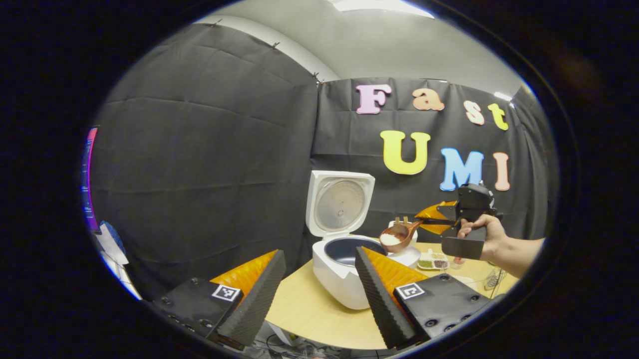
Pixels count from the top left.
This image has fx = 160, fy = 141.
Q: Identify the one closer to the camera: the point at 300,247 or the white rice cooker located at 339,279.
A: the white rice cooker located at 339,279
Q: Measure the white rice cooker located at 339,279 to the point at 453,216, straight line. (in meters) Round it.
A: 0.34 meters
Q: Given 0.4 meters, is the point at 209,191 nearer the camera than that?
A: no
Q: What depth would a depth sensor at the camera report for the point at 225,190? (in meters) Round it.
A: 0.68 meters
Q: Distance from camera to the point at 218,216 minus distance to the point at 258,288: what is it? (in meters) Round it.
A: 0.57 meters
